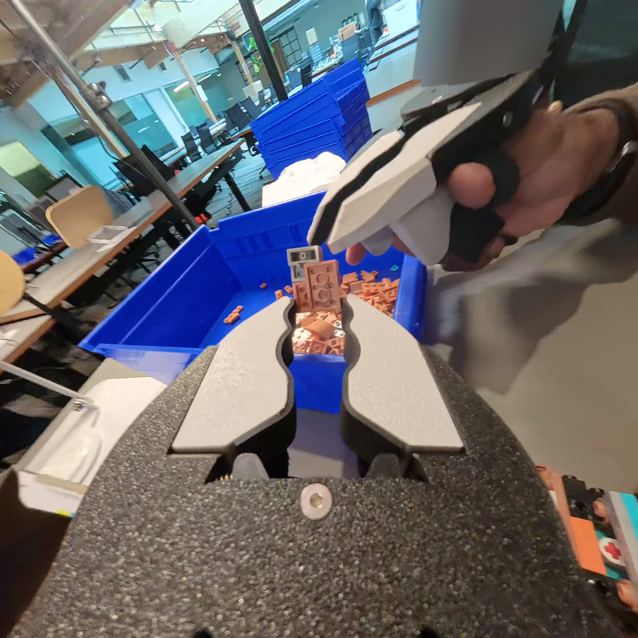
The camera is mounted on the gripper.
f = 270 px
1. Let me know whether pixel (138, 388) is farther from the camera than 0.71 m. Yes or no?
no
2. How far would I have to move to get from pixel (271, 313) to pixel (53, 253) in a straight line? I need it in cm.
407.9
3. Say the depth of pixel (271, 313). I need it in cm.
11.2
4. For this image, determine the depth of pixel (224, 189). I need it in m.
4.831
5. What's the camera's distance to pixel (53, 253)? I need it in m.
2.915
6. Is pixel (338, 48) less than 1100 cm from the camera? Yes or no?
yes
